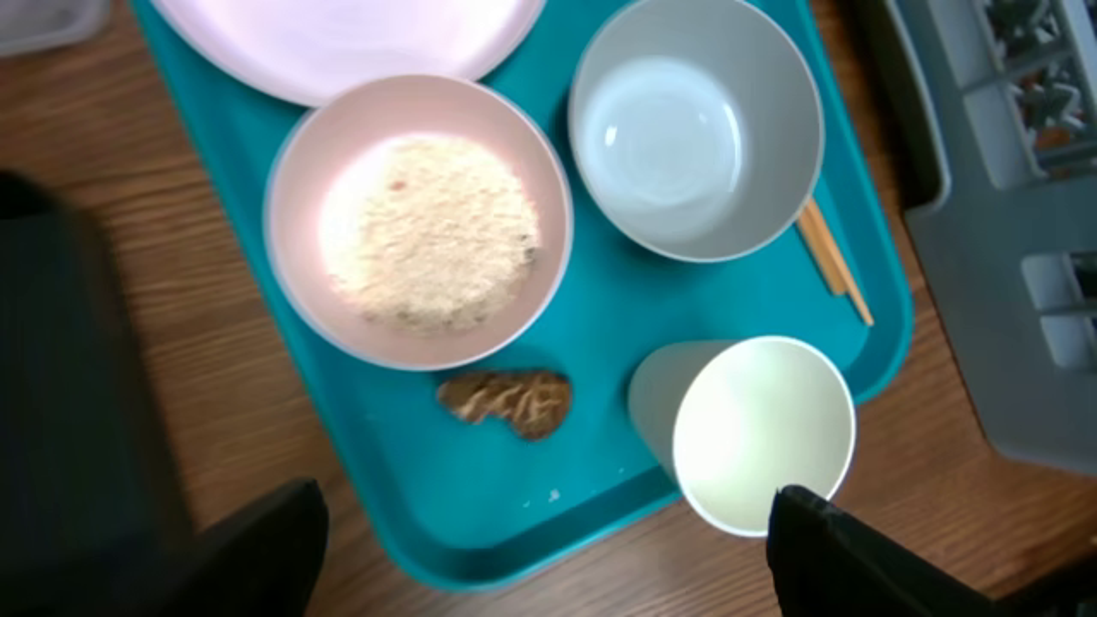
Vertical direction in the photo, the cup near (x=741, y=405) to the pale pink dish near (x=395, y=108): up.
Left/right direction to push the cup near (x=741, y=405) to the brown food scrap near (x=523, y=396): left.
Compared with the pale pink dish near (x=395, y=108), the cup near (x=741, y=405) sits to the right in the photo.
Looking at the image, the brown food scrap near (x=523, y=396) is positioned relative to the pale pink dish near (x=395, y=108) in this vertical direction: down.
